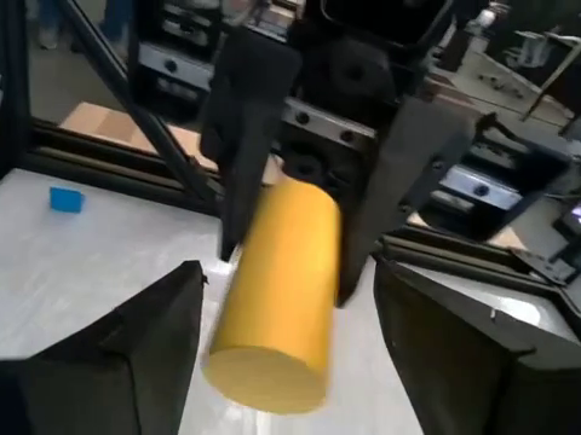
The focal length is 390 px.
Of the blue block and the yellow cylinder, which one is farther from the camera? the blue block
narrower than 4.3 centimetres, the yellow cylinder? yep
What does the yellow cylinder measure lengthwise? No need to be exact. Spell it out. seven centimetres
